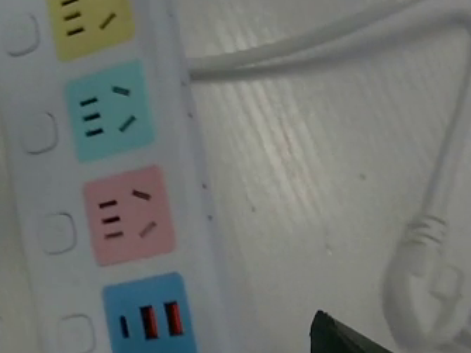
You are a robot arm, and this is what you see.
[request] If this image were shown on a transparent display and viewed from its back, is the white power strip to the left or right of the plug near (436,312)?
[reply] Right.
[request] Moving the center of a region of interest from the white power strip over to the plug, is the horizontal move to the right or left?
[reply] Right.
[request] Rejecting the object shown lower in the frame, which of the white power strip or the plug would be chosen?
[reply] The white power strip.
